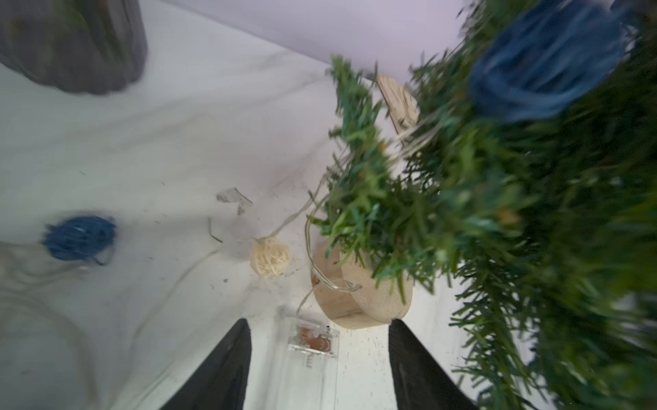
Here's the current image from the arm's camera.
[request] What depth would a depth sensor at the camera report for the battery box seen at (x=312, y=349)?
1) 0.384 meters
2) 0.050 meters
3) 0.098 meters
4) 0.194 meters
[reply] 4)
[request] Report the depth value at point (x=234, y=85).
1) 0.594 meters
2) 0.297 meters
[reply] 2)
[request] Give the depth of point (x=221, y=166) relative to the camera.
1) 1.575 meters
2) 0.836 meters
3) 0.443 meters
4) 0.235 meters
[reply] 4)
[request] how far away is point (x=287, y=230) from the camera in this shot
1) 0.515 meters
2) 0.116 meters
3) 0.245 meters
[reply] 3)
[request] What depth does the camera see point (x=382, y=153) at?
1) 0.087 meters
2) 0.158 meters
[reply] 1)
[request] What's the camera's distance to point (x=345, y=342)?
1) 0.046 meters
2) 0.102 meters
3) 0.223 meters
[reply] 3)
[request] is point (x=218, y=138) further away than 0.5 meters from cam
1) Yes
2) No
[reply] 2)
[request] What's the depth to point (x=117, y=349)?
1) 0.035 meters
2) 0.140 meters
3) 0.282 meters
4) 0.070 meters
[reply] 2)
